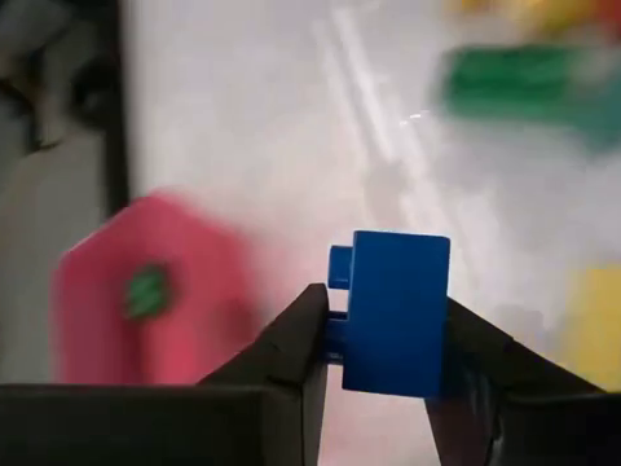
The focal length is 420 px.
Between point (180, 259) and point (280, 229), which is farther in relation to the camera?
point (180, 259)

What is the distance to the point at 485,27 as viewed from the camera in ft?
0.79

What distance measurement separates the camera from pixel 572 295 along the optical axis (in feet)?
0.62

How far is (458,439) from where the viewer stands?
7.3 cm

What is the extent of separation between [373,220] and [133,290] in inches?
7.58

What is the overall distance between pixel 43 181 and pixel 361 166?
2.43 metres

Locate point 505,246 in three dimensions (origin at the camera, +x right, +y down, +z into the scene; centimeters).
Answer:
(9.9, 0.7, 20.9)

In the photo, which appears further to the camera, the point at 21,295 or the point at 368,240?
the point at 21,295

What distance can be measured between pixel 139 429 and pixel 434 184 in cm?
22.3

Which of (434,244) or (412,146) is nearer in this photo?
(434,244)

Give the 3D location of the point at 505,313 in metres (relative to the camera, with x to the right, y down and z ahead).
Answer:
(0.096, 0.040, 0.202)

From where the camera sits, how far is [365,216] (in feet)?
0.84

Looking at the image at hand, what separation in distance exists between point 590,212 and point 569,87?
0.07 m

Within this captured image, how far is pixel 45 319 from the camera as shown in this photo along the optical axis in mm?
1915

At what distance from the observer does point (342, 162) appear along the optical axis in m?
0.27

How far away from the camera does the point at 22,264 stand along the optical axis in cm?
213.7

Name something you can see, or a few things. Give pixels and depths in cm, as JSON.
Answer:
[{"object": "short blue block", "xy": [393, 312], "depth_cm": 8.1}]

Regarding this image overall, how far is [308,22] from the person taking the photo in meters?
0.32
